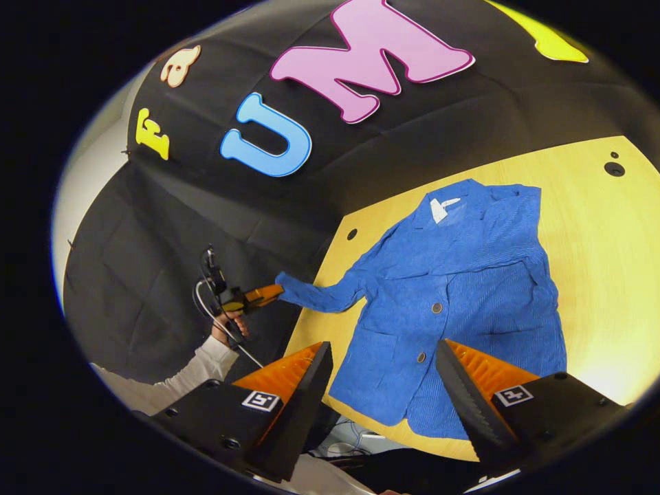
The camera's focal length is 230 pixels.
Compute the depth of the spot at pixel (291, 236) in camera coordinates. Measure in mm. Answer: Approx. 1132 millimeters
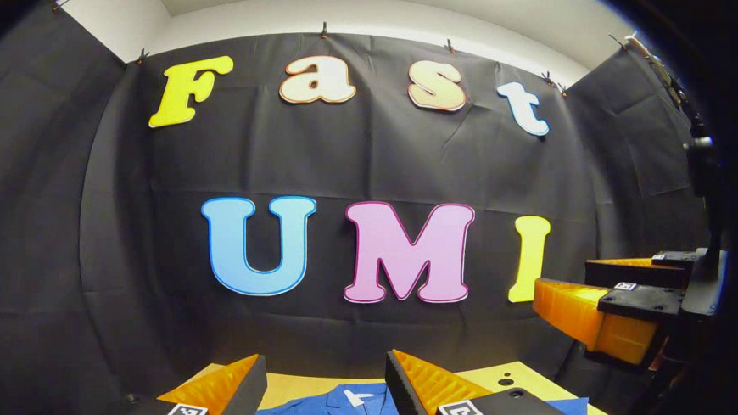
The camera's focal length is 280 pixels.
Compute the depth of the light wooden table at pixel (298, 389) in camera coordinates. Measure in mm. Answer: Approx. 585 millimeters
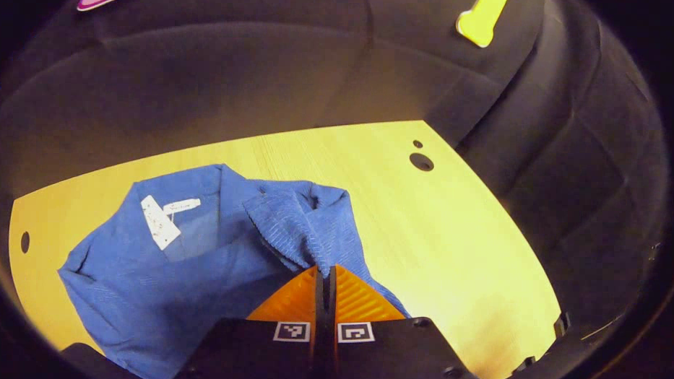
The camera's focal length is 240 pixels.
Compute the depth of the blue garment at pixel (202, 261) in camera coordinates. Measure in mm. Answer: Approx. 231 millimeters
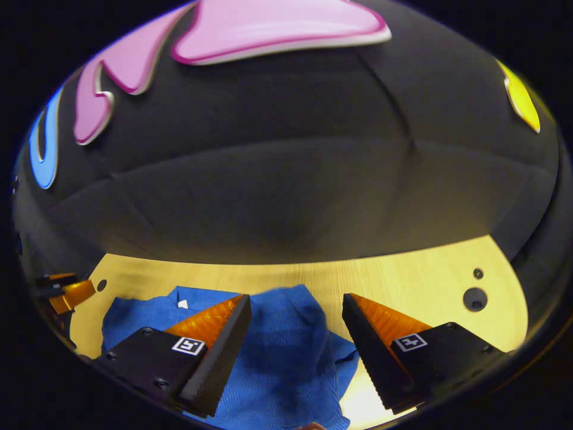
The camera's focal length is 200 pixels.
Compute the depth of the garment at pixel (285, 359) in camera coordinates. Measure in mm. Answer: Approx. 159 millimeters
